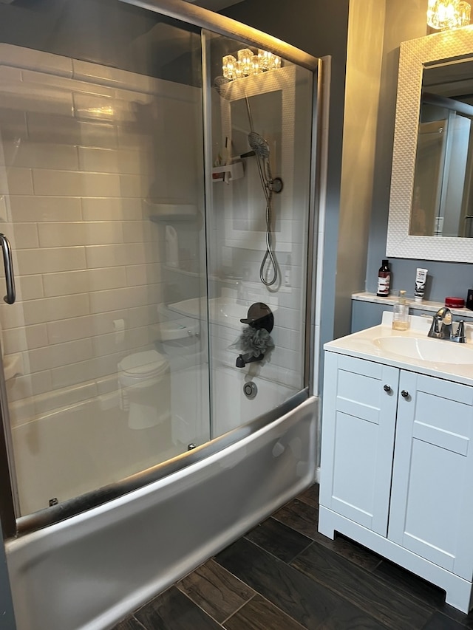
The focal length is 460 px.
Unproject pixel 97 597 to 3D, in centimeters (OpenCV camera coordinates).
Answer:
(-47, 96, 154)

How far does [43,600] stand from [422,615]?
129 centimetres

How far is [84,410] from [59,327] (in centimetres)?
43

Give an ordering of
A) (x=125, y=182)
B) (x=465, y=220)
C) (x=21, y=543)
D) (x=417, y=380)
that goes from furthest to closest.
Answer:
(x=125, y=182) → (x=465, y=220) → (x=417, y=380) → (x=21, y=543)

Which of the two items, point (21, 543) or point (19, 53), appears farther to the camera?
point (19, 53)

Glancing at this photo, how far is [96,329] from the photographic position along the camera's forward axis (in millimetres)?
2285

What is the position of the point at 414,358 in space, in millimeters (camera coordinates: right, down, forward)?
(706, 173, 1809)

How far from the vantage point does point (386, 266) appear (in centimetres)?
219

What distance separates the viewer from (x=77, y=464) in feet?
7.02

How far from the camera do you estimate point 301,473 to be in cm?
234

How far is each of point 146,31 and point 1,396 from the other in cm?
182

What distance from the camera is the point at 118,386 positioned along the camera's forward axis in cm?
234

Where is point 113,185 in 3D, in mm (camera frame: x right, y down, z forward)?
(-607, -642, 2246)

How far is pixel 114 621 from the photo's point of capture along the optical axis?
1.58m

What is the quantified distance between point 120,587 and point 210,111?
6.82 ft

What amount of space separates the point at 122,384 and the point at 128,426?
0.22 m

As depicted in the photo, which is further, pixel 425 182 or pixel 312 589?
pixel 425 182

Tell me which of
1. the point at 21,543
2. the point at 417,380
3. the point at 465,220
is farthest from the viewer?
the point at 465,220

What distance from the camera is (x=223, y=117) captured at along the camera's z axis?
7.36 ft

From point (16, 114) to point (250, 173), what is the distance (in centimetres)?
109

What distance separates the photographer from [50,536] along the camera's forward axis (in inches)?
54.4

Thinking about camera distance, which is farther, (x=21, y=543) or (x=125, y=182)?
(x=125, y=182)

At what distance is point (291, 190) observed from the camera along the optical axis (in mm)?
2279
